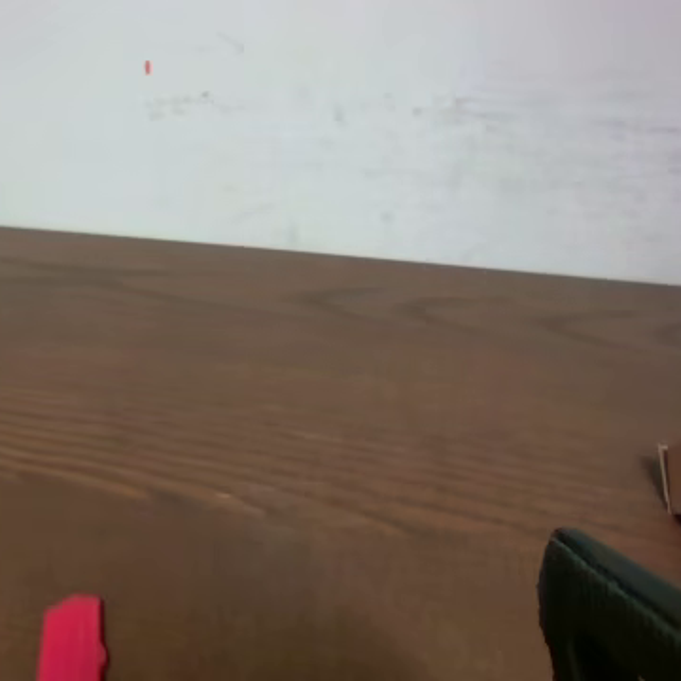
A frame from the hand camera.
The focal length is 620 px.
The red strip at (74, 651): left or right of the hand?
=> left
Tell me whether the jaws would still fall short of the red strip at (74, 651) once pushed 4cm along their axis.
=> Yes
